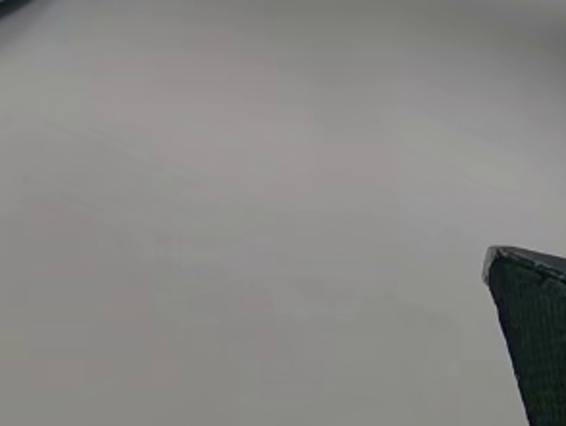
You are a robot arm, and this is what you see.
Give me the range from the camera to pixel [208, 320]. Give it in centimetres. About 18.3 centimetres.
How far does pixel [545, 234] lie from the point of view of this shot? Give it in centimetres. 21.7 centimetres, roughly.
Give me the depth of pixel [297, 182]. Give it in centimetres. I'd estimate 22.1 centimetres.
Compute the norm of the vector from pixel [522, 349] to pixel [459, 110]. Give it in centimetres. approx 16.3 centimetres
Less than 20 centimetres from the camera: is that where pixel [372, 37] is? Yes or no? no
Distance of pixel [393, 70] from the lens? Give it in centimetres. 26.4 centimetres.
